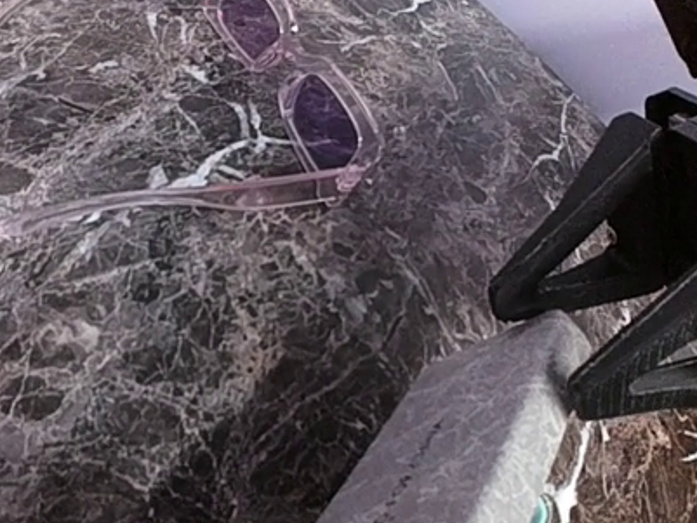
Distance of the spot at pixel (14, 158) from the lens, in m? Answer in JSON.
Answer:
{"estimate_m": 0.197}
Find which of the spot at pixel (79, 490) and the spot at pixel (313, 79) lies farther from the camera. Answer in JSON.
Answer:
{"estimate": "spot at pixel (313, 79)"}
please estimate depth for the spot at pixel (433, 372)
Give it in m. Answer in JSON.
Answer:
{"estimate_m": 0.186}
